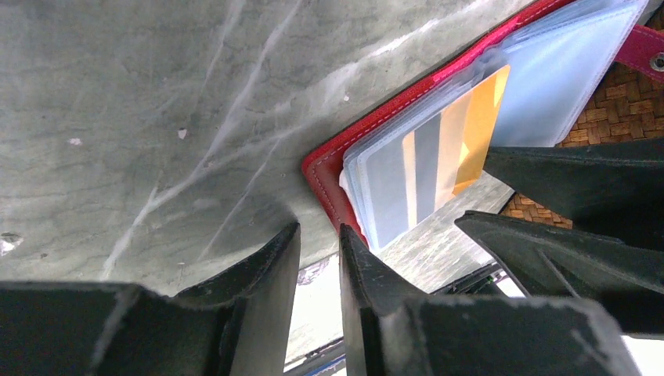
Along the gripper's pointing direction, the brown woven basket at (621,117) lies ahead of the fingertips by 11cm.
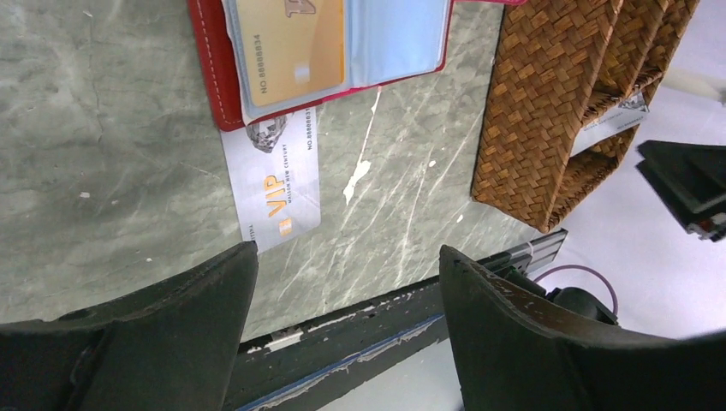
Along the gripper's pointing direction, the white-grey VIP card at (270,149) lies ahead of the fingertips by 7cm.
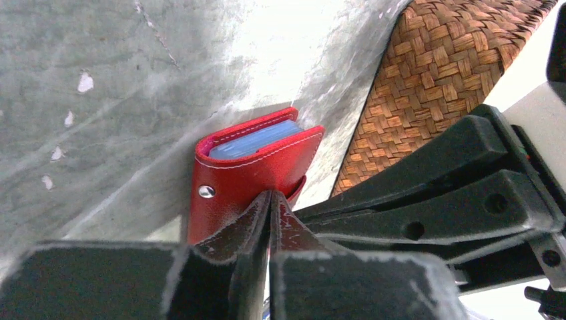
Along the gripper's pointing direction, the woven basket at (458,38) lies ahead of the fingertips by 10cm.
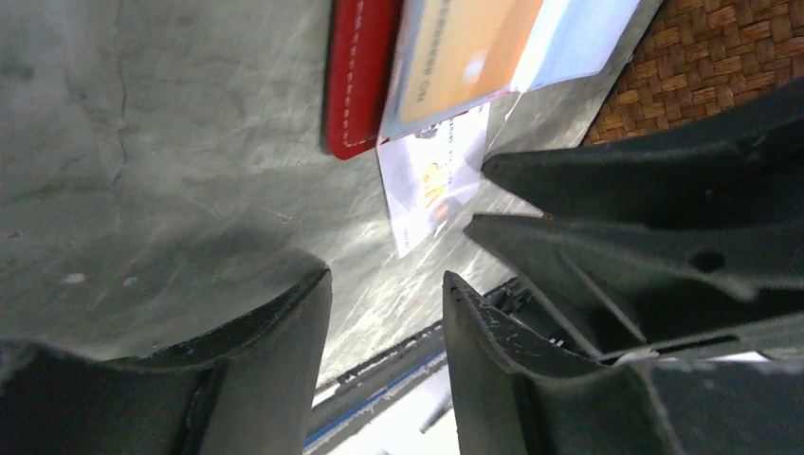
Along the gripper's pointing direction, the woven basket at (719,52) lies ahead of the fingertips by 13cm.
